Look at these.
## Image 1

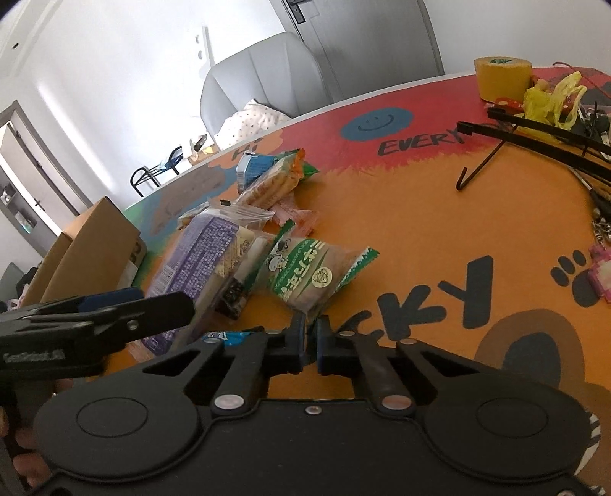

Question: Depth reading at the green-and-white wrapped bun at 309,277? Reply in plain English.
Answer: Measured from the camera, the green-and-white wrapped bun at 309,277 is 16.4 cm away.

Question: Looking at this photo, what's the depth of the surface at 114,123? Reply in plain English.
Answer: The surface at 114,123 appears at a camera distance of 178.0 cm.

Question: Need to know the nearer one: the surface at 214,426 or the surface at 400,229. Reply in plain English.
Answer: Comparing the surface at 214,426 and the surface at 400,229, the smaller distance from the camera belongs to the surface at 214,426.

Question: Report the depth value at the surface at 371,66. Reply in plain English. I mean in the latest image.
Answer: The surface at 371,66 lies at roughly 151.4 cm from the camera.

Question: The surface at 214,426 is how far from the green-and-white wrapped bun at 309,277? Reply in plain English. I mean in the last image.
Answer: The green-and-white wrapped bun at 309,277 and the surface at 214,426 are 12.0 cm apart.

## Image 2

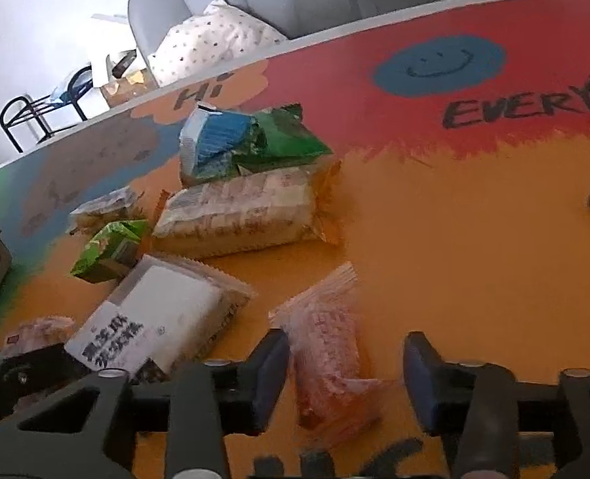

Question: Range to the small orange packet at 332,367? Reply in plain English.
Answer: From the lens, the small orange packet at 332,367 is about 13.9 cm away.

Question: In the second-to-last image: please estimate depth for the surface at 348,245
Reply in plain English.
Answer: As far as I can tell, the surface at 348,245 is 21.0 cm from the camera.

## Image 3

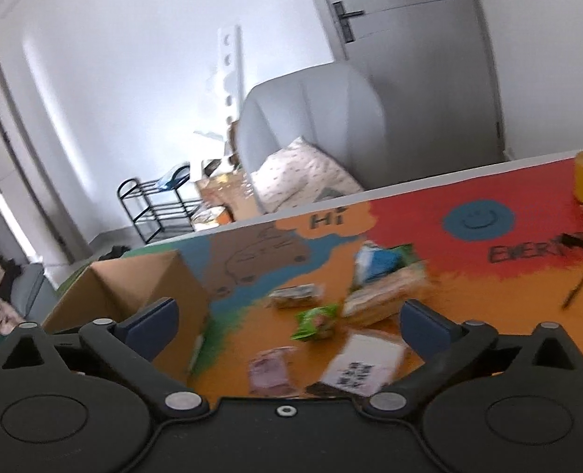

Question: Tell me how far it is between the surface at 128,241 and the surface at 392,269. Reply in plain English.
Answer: In the real scene, the surface at 128,241 and the surface at 392,269 are separated by 266.1 cm, point to point.

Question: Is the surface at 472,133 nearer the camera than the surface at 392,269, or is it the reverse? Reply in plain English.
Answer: Of the surface at 472,133 and the surface at 392,269, the lower depth value goes to the surface at 392,269.

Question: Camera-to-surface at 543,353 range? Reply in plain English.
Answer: As far as I can tell, the surface at 543,353 is 7.0 cm from the camera.

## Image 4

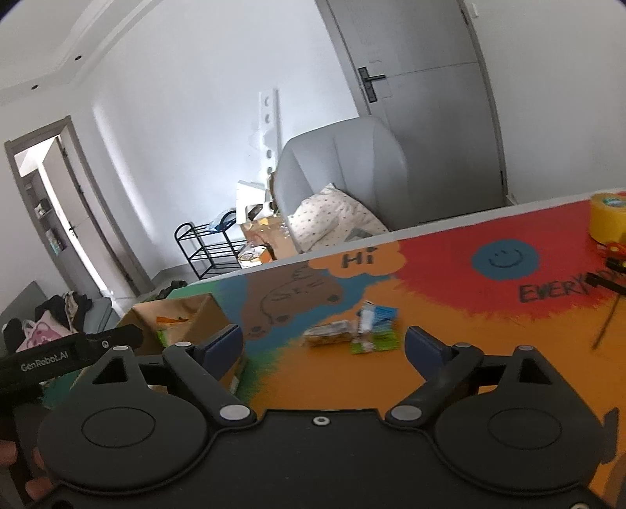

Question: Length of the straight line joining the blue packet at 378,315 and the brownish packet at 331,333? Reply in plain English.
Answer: The estimated distance from the brownish packet at 331,333 to the blue packet at 378,315 is 5.4 cm.

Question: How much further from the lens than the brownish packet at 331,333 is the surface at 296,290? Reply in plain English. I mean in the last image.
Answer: The surface at 296,290 is farther from the camera than the brownish packet at 331,333 by 13.1 cm.

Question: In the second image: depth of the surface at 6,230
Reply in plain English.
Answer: The surface at 6,230 has a depth from the camera of 39.3 cm.

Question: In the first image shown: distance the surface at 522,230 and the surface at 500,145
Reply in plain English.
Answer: The real-world distance between the surface at 522,230 and the surface at 500,145 is approximately 10.2 cm.

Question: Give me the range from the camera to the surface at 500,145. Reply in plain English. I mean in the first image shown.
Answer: The surface at 500,145 lies at roughly 20.6 cm from the camera.

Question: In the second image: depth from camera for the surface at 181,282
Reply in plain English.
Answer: Along the camera's viewing axis, the surface at 181,282 is 20.8 cm out.

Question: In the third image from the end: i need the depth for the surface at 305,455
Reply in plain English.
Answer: Relative to the camera, the surface at 305,455 sits at a depth of 15.2 cm.

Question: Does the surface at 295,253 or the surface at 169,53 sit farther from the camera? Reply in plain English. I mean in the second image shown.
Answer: Seen from the camera, of the surface at 295,253 and the surface at 169,53 the further one is the surface at 169,53.

